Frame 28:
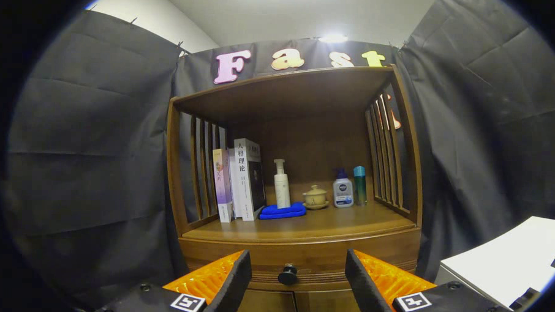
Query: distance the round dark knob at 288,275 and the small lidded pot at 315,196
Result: 13.0 inches
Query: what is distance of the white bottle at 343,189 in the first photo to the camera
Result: 23.7 inches
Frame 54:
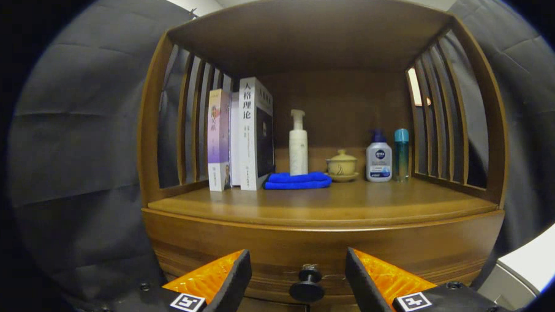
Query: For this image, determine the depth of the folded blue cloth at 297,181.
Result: 15.8 inches
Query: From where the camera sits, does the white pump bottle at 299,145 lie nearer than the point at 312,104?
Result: yes
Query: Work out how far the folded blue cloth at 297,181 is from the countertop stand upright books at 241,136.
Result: 6.2 inches
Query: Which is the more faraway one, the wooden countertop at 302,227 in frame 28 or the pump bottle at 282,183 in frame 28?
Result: the pump bottle
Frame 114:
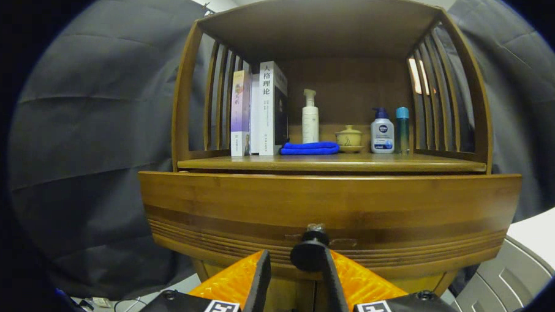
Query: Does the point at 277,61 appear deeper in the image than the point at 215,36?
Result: yes
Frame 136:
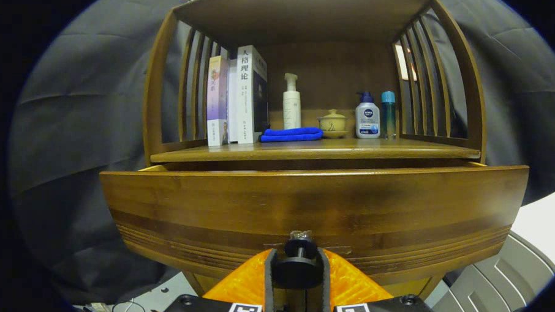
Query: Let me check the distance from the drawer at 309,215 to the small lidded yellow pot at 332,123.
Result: 15.5 inches
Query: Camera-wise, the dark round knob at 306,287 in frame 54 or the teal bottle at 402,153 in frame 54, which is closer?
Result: the dark round knob
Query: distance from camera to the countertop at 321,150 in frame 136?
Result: 9.7 inches
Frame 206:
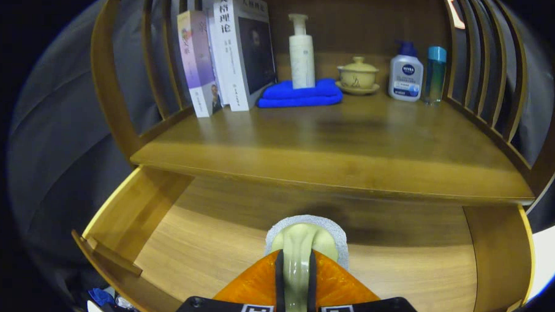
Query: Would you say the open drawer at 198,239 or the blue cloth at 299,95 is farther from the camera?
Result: the blue cloth
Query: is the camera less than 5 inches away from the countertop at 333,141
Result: no
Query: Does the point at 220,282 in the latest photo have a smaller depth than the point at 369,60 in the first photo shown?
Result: yes
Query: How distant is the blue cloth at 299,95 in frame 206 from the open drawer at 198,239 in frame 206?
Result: 11.7 inches
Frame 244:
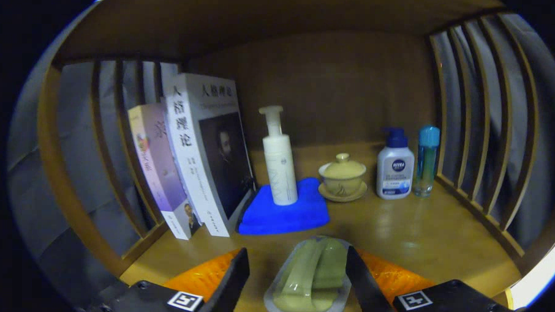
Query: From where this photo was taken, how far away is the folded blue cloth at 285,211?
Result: 11.5 inches
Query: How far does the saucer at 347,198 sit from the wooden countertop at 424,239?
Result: 6.0 inches
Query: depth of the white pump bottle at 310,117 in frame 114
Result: 20.5 inches
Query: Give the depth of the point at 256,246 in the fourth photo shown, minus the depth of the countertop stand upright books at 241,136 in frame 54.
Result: -10.3 inches
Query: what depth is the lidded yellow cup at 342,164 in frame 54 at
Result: 17.7 inches
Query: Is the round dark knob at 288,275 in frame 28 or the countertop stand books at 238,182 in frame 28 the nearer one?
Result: the round dark knob
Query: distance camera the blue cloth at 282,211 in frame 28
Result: 22.2 inches
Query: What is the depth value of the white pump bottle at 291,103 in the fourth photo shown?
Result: 19.3 inches
